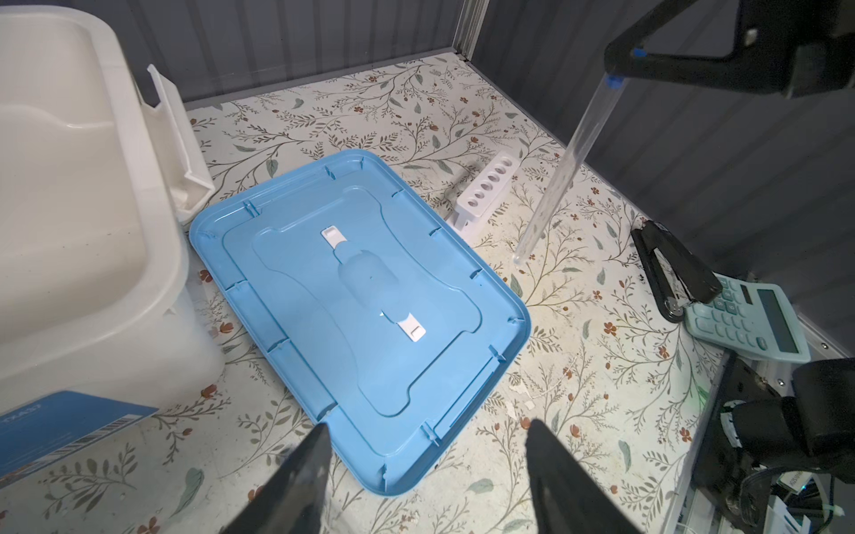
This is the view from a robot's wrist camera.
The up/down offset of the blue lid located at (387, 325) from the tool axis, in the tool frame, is 0.108 m down.
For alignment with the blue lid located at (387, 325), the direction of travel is left.
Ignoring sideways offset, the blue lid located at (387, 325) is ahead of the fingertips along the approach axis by 0.200 m.
